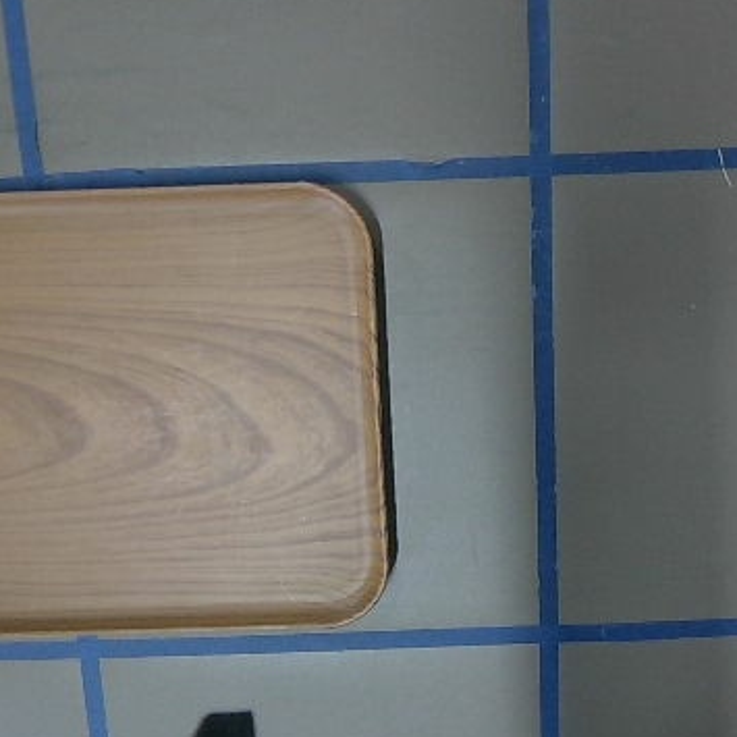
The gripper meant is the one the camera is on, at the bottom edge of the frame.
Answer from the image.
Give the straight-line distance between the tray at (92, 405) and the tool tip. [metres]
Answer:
0.377 m
